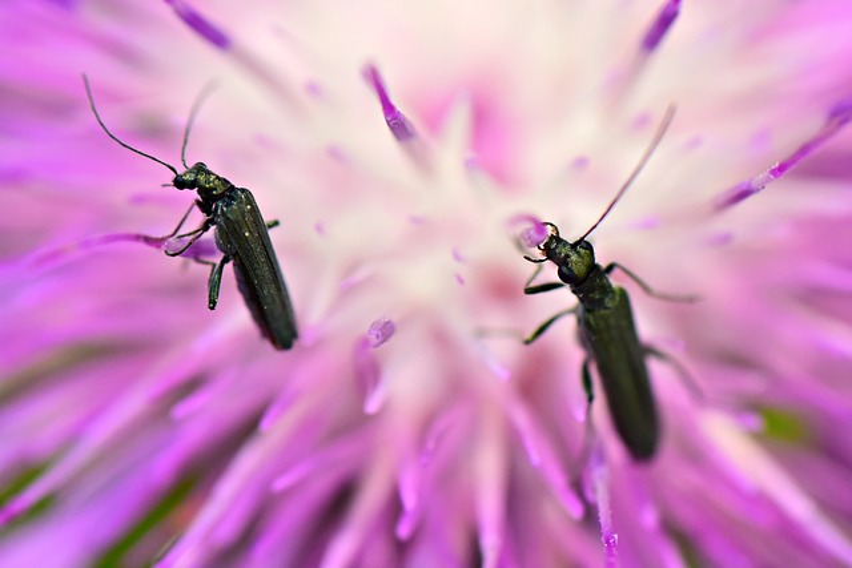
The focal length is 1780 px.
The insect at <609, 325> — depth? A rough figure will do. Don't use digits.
two inches
